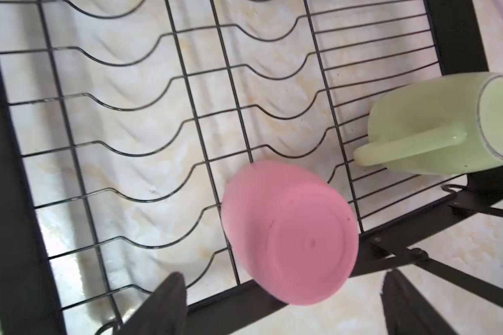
### Which side of the pale-green handled mug needs a block so the solid pink cup can't slide sideways into it, right or left, from the camera's view? Return JSON.
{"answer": "left"}

### If the picture were rotated 270 degrees clockwise, would the pale-green handled mug appear below or above the solid pink cup? Return JSON.
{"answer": "above"}

### Which of the solid pink cup or the pale-green handled mug would a wiper moving upward from the image's bottom border reach sooner? Return JSON.
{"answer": "the solid pink cup"}

### After a quarter turn clockwise of the image, which of the pale-green handled mug or the solid pink cup lies closer to the left edge? Return JSON.
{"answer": "the solid pink cup"}

